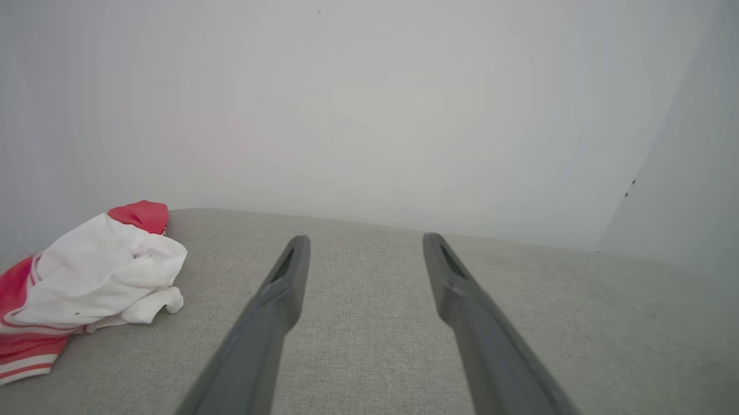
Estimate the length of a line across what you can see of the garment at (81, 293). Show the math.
True span ~ 8.7 cm
Edges: (56, 240), (99, 329)
Span in pixels = sqrt((99 - 56)**2 + (329 - 240)**2) = 99 px
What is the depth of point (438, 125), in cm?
58.7
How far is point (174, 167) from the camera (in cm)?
59.0
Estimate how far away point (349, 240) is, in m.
0.42
